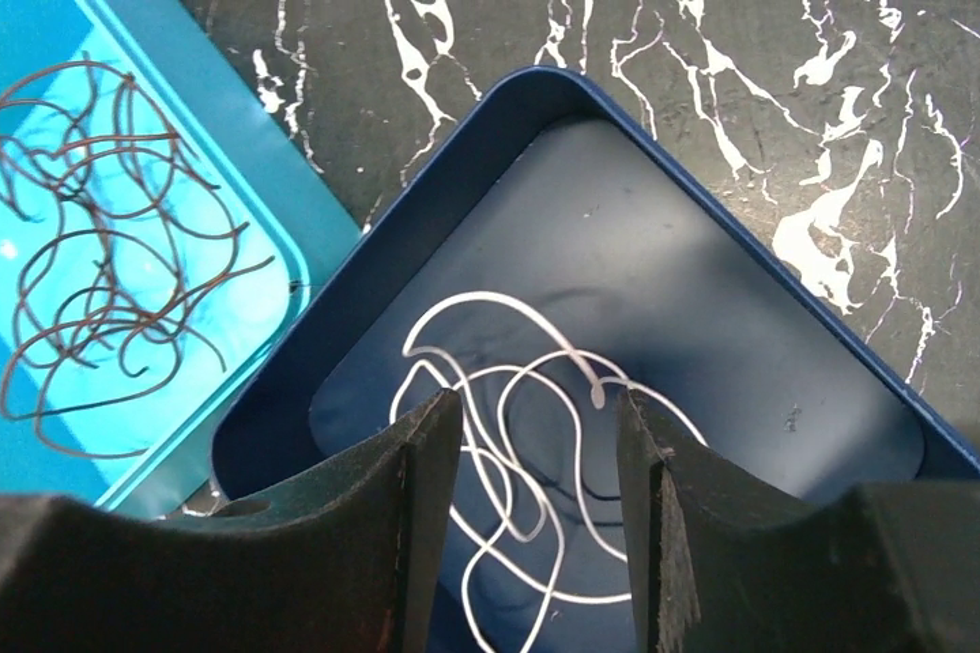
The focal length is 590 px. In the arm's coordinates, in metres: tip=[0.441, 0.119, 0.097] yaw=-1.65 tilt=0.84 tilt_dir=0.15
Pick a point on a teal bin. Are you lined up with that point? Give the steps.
Teal bin: at (138, 34)
Where the gripper would land if it went straight down: (593, 366)
Gap right in the picture: about -0.151 m
Gap up in the picture: about 0.118 m
Picture right, in the arm's axes = (cos(yaw), sin(yaw)) = (cos(-1.65), sin(-1.65)) = (-0.079, -0.997)
Picture up, in the arm's axes = (-sin(yaw), cos(yaw)) = (0.997, -0.079)
Move = gap right * picture right + gap up * picture up = -0.151 * (-0.079, -0.997) + 0.118 * (0.997, -0.079) = (0.130, 0.141) m
Goal = tip + move = (0.441, 0.119) + (0.130, 0.141) = (0.571, 0.260) m
Length of the move = sqrt(0.130^2 + 0.141^2) = 0.192 m
Lined up (within 0.02 m)? 0.192 >= 0.02, so no
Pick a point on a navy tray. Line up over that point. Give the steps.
Navy tray: at (550, 214)
Where the gripper would land if it went straight down: (593, 366)
Gap right in the picture: about -0.017 m
Gap up in the picture: about 0.058 m
Picture right, in the arm's axes = (cos(yaw), sin(yaw)) = (cos(-1.65), sin(-1.65)) = (-0.079, -0.997)
Picture up, in the arm's axes = (-sin(yaw), cos(yaw)) = (0.997, -0.079)
Move = gap right * picture right + gap up * picture up = -0.017 * (-0.079, -0.997) + 0.058 * (0.997, -0.079) = (0.059, 0.012) m
Goal = tip + move = (0.441, 0.119) + (0.059, 0.012) = (0.500, 0.131) m
Length of the move = sqrt(0.059^2 + 0.012^2) = 0.060 m
Lined up before moving (within 0.02 m)? 0.060 >= 0.02, so no
